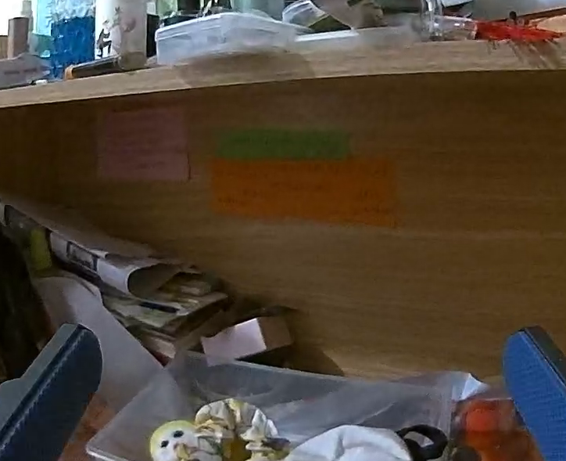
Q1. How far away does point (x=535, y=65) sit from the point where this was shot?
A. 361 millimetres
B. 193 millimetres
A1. B. 193 millimetres

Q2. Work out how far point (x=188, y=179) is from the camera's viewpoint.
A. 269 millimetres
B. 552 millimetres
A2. B. 552 millimetres

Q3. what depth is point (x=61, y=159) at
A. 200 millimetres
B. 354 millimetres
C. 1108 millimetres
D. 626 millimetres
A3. D. 626 millimetres

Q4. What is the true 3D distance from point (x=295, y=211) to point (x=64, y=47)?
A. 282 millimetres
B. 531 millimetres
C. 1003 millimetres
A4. A. 282 millimetres

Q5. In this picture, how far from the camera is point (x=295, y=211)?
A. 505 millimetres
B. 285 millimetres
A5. A. 505 millimetres

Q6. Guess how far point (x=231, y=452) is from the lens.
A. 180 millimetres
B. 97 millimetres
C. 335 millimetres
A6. C. 335 millimetres

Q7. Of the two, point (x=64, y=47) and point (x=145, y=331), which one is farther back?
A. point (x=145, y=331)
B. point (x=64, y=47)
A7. A. point (x=145, y=331)

